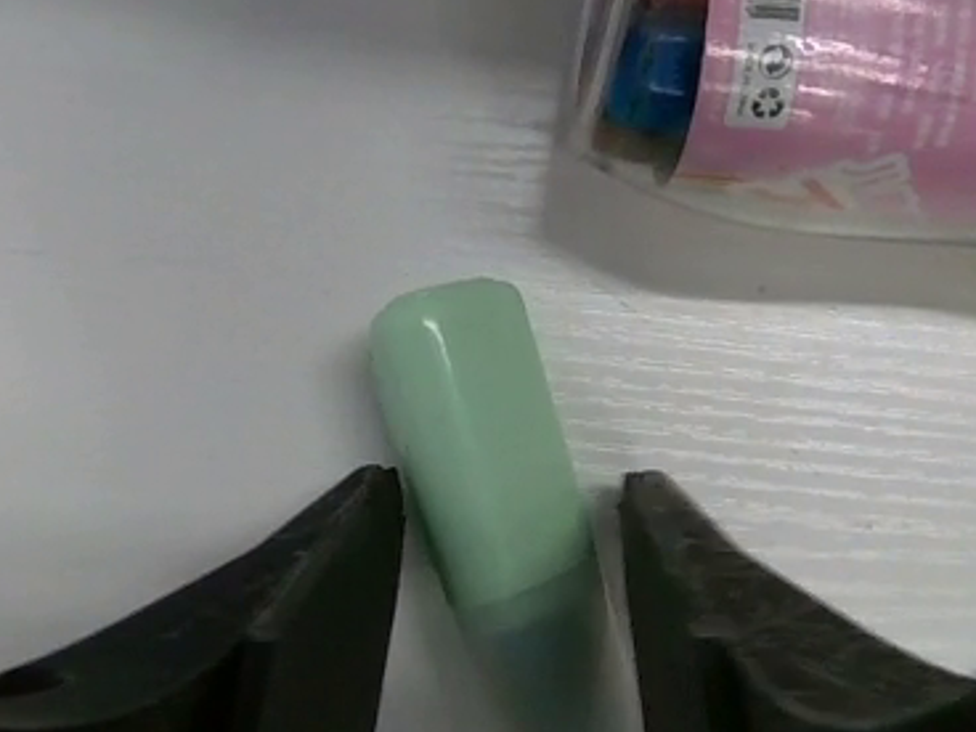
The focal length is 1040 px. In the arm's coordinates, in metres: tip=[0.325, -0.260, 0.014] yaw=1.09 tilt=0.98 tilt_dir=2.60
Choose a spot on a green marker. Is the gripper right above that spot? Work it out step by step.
Green marker: pixel (478, 423)
Where the gripper would land: (502, 488)
Offset right in the picture ≈ -0.004 m
Offset up in the picture ≈ 0.009 m
Picture right, in the arm's axes = (cos(yaw), sin(yaw)) = (cos(1.09), sin(1.09)) = (0.462, 0.887)
Picture up, in the arm's axes = (-sin(yaw), cos(yaw)) = (-0.887, 0.462)
Move = offset right * picture right + offset up * picture up = -0.004 * (0.462, 0.887) + 0.009 * (-0.887, 0.462) = (-0.010, 0.001) m
New position = tip + move = (0.325, -0.260) + (-0.010, 0.001) = (0.315, -0.259) m
Distance to move = sqrt((-0.010)^2 + 0.001^2) = 0.010 m
Lined up (within 0.02 m)? 0.010 < 0.02, so yes
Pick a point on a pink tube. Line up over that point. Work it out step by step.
Pink tube: pixel (934, 70)
Where the gripper would land: (502, 488)
Offset right in the picture ≈ 0.047 m
Offset up in the picture ≈ 0.047 m
Picture right, in the arm's axes = (cos(yaw), sin(yaw)) = (cos(1.09), sin(1.09)) = (0.462, 0.887)
Picture up, in the arm's axes = (-sin(yaw), cos(yaw)) = (-0.887, 0.462)
Move = offset right * picture right + offset up * picture up = 0.047 * (0.462, 0.887) + 0.047 * (-0.887, 0.462) = (-0.020, 0.063) m
New position = tip + move = (0.325, -0.260) + (-0.020, 0.063) = (0.305, -0.197) m
Distance to move = sqrt((-0.020)^2 + 0.063^2) = 0.066 m
Lined up before moving (within 0.02 m)? 0.066 >= 0.02, so no
